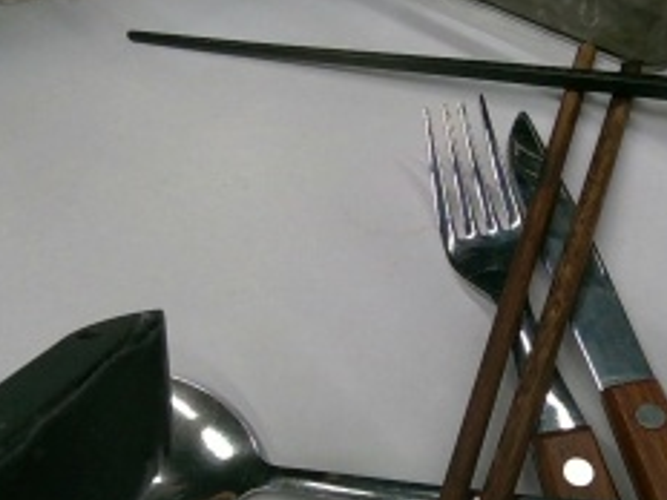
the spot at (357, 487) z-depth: 0.130 m
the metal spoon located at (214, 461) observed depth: 0.139 m
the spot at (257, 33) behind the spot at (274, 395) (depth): 0.126 m
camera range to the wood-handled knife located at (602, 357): 0.136 m
